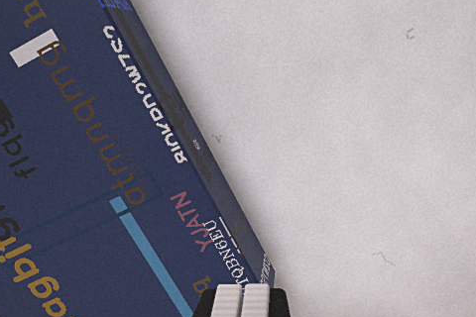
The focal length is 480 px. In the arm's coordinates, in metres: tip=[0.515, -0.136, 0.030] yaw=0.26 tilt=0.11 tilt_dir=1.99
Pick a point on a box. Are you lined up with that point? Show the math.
Box: at (33, 194)
Spot straight below the gripper: (261, 218)
Error right in the image ~ -0.062 m
Error up in the image ~ 0.017 m
Image right, in the arm's axes = (cos(yaw), sin(yaw)) = (cos(0.26), sin(0.26)) = (0.966, 0.257)
Image up, in the arm's axes = (-sin(yaw), cos(yaw)) = (-0.257, 0.966)
Move = error right * image right + error up * image up = -0.062 * (0.966, 0.257) + 0.017 * (-0.257, 0.966) = (-0.064, 0.000) m
Goal = tip + move = (0.515, -0.136) + (-0.064, 0.000) = (0.451, -0.136) m
Length of the move = sqrt((-0.064)**2 + 0.000**2) = 0.064 m
Lined up (within 0.02 m)? 0.064 >= 0.02, so no
